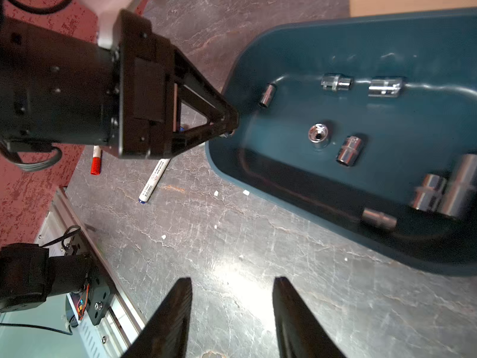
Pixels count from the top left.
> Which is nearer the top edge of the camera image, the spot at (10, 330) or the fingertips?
The fingertips are nearer the top of the camera image than the spot at (10, 330).
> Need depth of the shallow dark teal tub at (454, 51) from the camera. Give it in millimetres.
The shallow dark teal tub sits about 156mm away.
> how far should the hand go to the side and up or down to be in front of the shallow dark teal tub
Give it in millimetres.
Adjust 174mm right and 99mm up.
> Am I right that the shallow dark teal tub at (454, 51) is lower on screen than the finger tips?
No.
